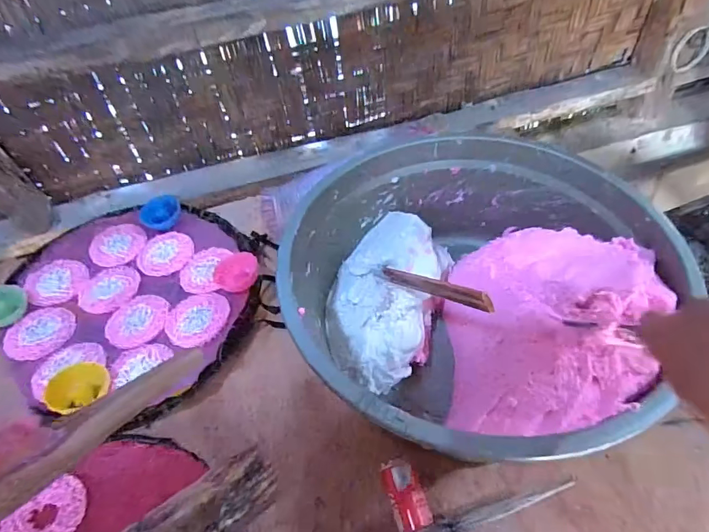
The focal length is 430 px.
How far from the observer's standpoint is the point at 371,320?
20.27 inches

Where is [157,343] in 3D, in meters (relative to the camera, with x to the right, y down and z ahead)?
(-0.248, 0.098, 0.558)

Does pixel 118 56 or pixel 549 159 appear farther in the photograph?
pixel 118 56

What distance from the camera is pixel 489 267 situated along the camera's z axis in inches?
19.67

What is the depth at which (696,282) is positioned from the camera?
40.8cm

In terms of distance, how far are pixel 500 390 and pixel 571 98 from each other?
2.678 ft

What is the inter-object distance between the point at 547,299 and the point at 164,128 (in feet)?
2.545

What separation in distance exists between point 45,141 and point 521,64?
971 millimetres

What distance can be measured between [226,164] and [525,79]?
2.274 feet

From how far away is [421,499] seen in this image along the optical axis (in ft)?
1.347

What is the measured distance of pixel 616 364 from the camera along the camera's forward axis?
36.3 centimetres

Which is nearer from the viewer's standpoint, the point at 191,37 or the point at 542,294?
the point at 542,294

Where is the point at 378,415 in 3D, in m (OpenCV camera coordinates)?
(0.019, 0.118, 0.341)

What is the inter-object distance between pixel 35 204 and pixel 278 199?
0.486m

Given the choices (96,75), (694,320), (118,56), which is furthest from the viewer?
(96,75)

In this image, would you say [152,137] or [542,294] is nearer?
[542,294]

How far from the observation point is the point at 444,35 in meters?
0.855

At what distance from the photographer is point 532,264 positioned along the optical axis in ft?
1.544

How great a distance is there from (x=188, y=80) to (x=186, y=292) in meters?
0.440

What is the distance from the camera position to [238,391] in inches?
21.86

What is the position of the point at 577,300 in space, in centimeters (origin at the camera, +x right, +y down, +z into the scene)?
(22.0, 3.4, 41.7)

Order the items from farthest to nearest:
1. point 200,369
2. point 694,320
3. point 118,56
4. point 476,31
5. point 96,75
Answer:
1. point 476,31
2. point 96,75
3. point 118,56
4. point 200,369
5. point 694,320

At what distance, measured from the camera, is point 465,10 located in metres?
0.832
